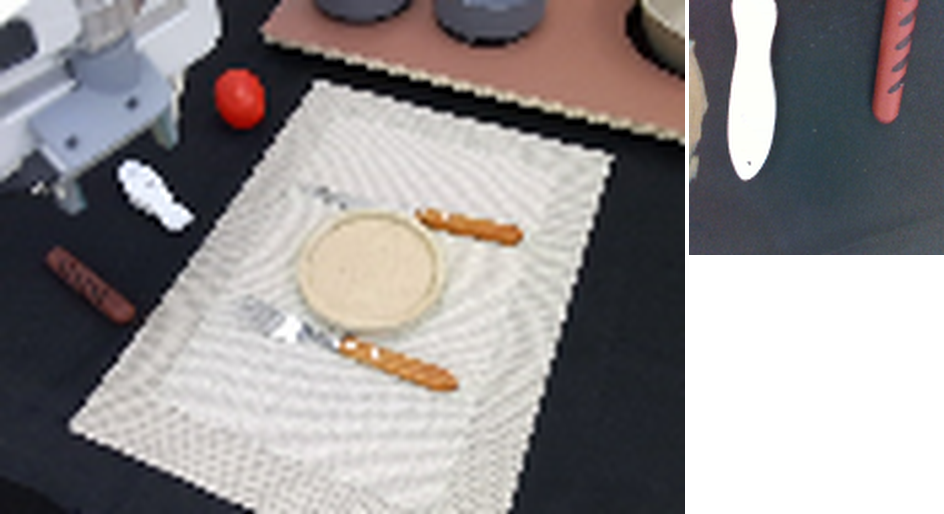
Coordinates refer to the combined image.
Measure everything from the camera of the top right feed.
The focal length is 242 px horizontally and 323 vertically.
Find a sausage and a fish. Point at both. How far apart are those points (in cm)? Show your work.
Sausage: at (895, 60), depth ≈ 18.1 cm
Fish: at (753, 84), depth ≈ 18.4 cm
Offset in the image plane ≈ 10.7 cm
Depth offset = 18.4 - 18.1 = 0.3 cm
Straight-line distance = √(offset in the image plane² + depth offset²) = √(10.7² + 0.3²) = 10.7 cm
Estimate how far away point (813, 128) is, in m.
0.214
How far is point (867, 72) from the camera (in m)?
0.195
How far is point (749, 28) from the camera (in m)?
0.171
